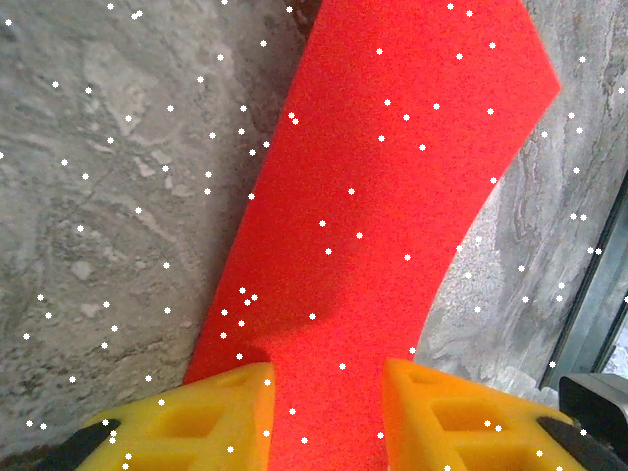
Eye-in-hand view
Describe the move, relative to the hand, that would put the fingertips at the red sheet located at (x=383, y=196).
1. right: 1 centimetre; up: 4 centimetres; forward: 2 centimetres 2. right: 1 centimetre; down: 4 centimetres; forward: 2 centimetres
1
